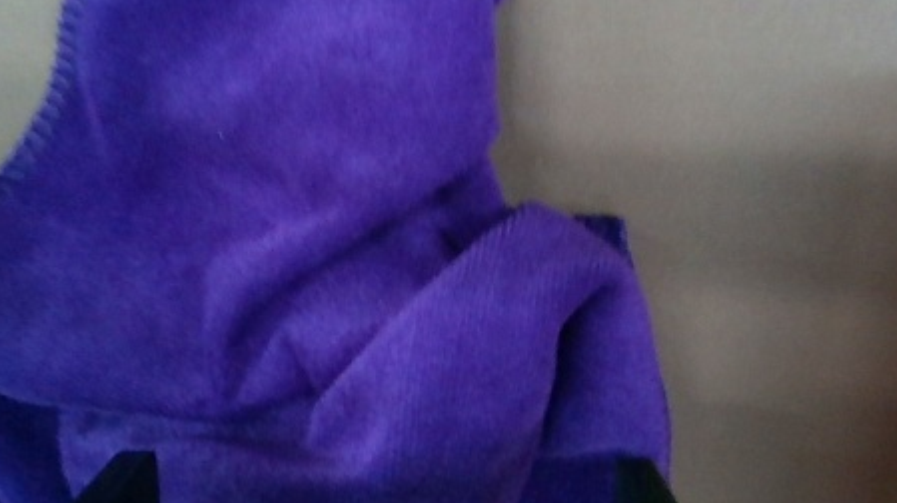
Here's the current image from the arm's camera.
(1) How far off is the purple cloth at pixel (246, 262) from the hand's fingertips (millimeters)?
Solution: 54
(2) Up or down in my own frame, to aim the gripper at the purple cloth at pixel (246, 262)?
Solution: up
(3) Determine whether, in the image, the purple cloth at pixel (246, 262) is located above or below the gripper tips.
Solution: above
